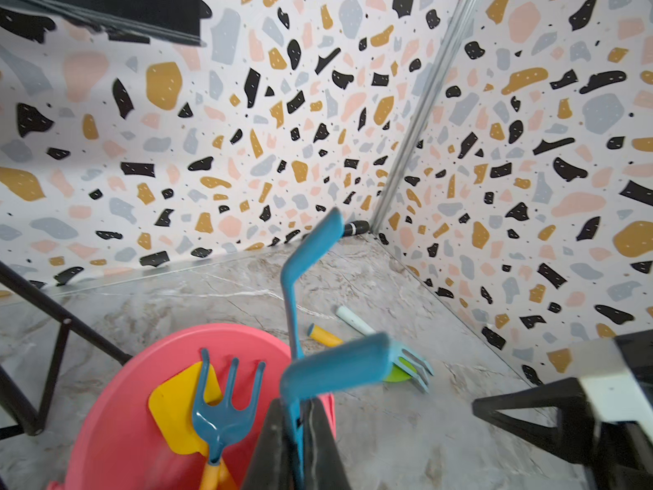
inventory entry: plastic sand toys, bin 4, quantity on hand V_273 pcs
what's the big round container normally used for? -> it's a bucket, normally used for holding and carrying things like sand, water or toys.
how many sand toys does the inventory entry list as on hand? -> the entry lists V_273 pcs on hand.
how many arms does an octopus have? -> an octopus has eight arms.
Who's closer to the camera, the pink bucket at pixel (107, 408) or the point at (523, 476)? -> The pink bucket at pixel (107, 408)
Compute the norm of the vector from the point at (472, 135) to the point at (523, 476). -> 632 mm
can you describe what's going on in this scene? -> a pink bucket holding a yellow piece and a blue fork-like tool sits on a grey marbled surface, with a couple more colourful toy tools lying nearby. a blue tool-like object sticks up in the foreground above dark gripper parts, and another black and white mechanical part pokes in from the right. the walls behind have a speckled terrazzo-style pattern.
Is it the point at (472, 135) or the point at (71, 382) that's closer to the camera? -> The point at (71, 382)
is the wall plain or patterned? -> it's patterned, with scattered irregular speckles in several colours on white.
